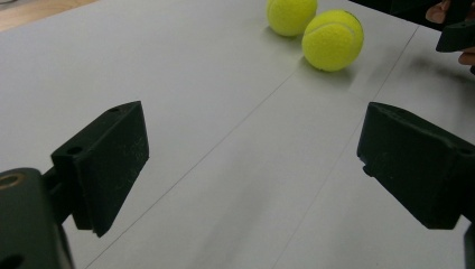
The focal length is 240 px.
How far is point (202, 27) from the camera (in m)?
0.34
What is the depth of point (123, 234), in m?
0.16
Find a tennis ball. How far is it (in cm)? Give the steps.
Location: (334, 36)
Endpoints: (303, 40), (362, 40)
Size in pixels = 362 − 303 = 59 px
Actual size ≈ 6.2 cm
Distance from the camera = focal length × actual size ÷ size in pixels = 240 × 6.2 ÷ 59 = 25.2 cm
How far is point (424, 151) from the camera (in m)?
0.06
